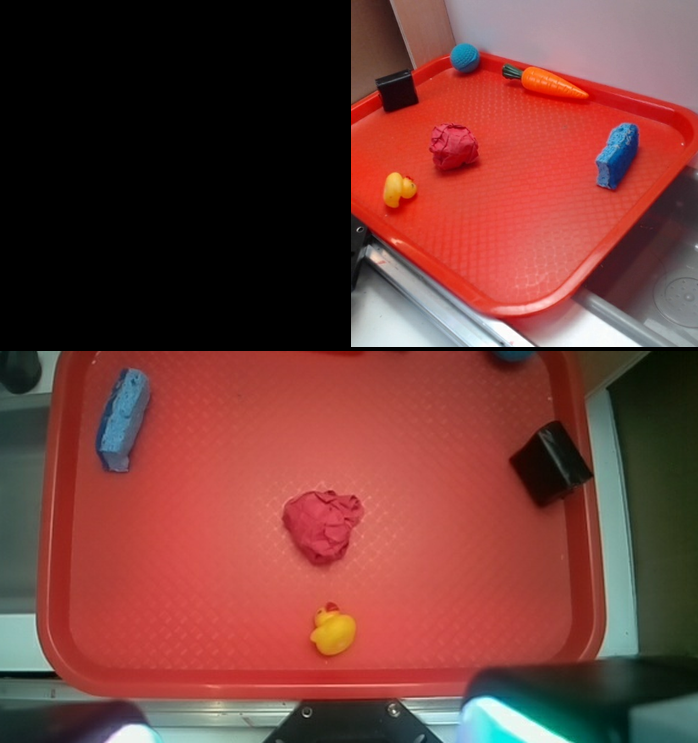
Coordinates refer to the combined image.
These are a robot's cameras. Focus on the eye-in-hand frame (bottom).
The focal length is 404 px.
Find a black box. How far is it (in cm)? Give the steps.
Location: (551, 465)
Edges: (532, 435), (567, 494)
Span in pixels = √((567 - 532)² + (494 - 435)²) = 69 px
Real span ≈ 4.7 cm
Depth = focal length × real span / span in pixels = 404 × 4.7 / 69 = 27.5 cm
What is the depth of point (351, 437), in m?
0.31
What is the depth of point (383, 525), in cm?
30.6
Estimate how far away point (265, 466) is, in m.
0.31
